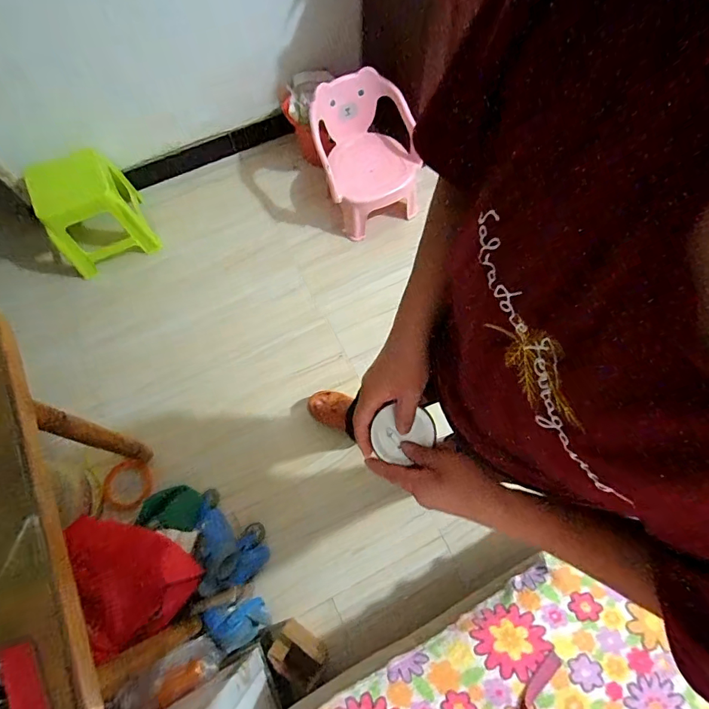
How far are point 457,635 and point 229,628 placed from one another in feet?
1.956

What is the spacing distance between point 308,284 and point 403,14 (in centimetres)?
84.0

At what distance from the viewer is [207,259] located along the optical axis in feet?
5.214

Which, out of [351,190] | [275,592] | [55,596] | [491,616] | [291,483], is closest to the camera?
[55,596]

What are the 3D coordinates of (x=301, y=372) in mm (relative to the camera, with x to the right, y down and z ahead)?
(-175, 60, 1419)

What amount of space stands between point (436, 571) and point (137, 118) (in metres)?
1.807

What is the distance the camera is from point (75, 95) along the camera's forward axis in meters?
1.381

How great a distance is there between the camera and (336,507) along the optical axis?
1.285m

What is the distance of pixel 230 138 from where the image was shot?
69.17 inches

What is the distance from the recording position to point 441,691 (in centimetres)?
76.1

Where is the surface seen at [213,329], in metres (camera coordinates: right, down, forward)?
(-0.488, -0.086, 1.489)

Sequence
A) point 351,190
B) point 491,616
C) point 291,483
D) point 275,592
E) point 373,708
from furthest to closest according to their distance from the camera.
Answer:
point 351,190, point 291,483, point 275,592, point 491,616, point 373,708

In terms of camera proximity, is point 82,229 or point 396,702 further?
point 82,229

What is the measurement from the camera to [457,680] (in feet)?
2.533

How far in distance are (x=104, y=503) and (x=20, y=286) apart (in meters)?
0.939

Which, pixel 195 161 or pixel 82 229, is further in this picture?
pixel 195 161

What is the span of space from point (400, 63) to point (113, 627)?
5.613ft

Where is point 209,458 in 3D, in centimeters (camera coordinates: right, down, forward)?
(-44.7, 32.0, 132.6)

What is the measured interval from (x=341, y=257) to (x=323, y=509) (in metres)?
0.851

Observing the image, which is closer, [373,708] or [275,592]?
[373,708]

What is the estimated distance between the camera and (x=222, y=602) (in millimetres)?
1098

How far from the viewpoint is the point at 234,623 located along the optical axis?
1092 mm

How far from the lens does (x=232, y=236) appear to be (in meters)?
1.624
